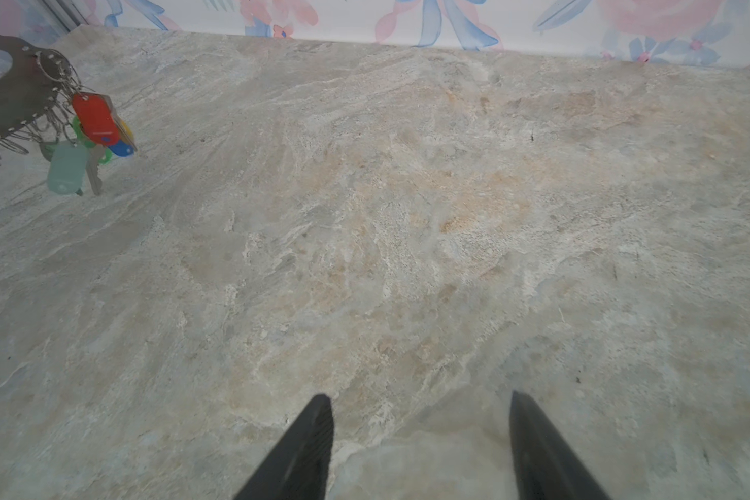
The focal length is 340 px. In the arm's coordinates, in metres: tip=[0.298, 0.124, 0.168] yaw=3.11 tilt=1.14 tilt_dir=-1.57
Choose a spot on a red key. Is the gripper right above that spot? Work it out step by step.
Red key: at (89, 104)
Where the gripper would land: (433, 466)
Gap right in the image ≈ -0.284 m
Gap up in the image ≈ 0.235 m
Image right, in the arm's axes = (cos(yaw), sin(yaw)) = (cos(3.11), sin(3.11)) = (-1.000, 0.032)
Image up, in the arm's axes = (-sin(yaw), cos(yaw)) = (-0.032, -1.000)
Move = gap right × image right + gap up × image up = -0.284 × (-1.000, 0.032) + 0.235 × (-0.032, -1.000) = (0.276, -0.244) m
Goal = tip + move = (0.298, 0.124) + (0.276, -0.244) = (0.574, -0.120) m
Distance to move = √(0.276² + (-0.244)²) = 0.368 m
Lined up (within 0.02 m)? 0.368 ≥ 0.02, so no
